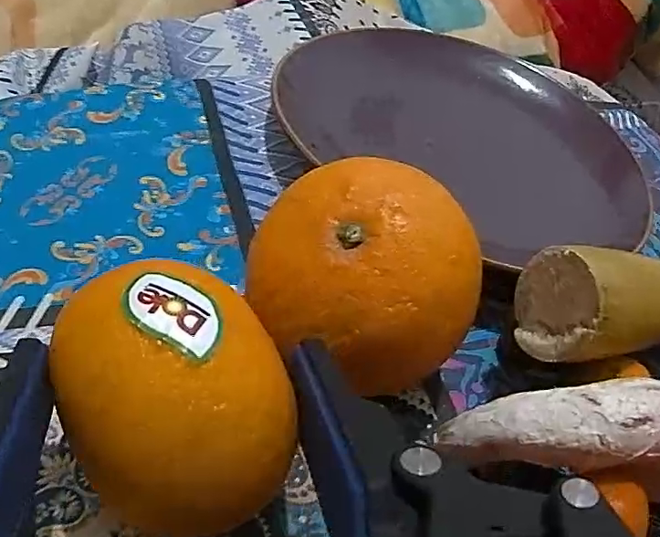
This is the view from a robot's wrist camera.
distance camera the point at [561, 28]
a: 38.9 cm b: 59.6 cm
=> b
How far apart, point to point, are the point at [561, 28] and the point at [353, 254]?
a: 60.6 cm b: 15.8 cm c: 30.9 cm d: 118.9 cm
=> a
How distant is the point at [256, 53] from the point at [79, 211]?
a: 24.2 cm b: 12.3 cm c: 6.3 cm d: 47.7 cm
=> a
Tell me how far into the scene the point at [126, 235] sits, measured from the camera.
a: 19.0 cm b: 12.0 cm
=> a
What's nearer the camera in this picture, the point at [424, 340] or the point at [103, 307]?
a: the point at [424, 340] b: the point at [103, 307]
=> b
